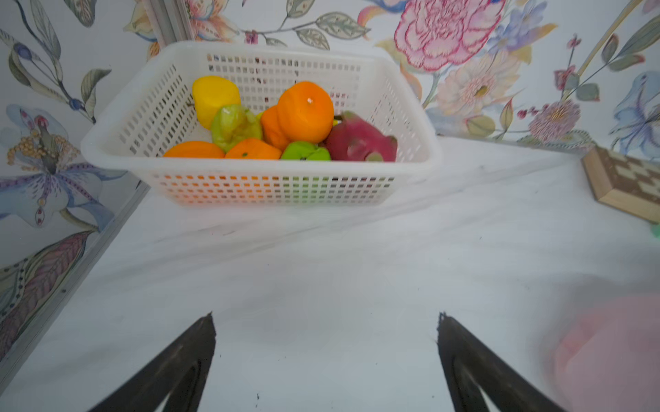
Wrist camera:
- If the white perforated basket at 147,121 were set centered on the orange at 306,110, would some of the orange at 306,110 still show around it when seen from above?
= no
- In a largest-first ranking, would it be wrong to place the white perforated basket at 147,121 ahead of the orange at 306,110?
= no
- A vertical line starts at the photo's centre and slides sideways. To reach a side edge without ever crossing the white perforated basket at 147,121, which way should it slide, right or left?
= right
